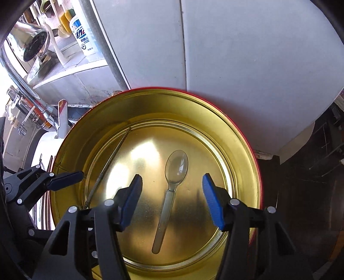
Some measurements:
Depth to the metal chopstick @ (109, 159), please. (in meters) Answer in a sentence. Along the camera's viewing axis, the metal chopstick @ (109, 159) is 0.217 meters out.
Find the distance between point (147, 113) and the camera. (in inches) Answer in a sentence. The camera sees point (147, 113) at a depth of 8.9 inches.
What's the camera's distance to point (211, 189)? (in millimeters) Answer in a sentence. Seen from the camera, point (211, 189) lies at a depth of 93 millimeters.
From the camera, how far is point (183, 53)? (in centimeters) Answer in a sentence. The z-distance from the camera to point (183, 53) is 10.9 centimeters.
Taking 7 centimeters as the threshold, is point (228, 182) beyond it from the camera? yes
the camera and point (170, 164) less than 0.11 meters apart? no
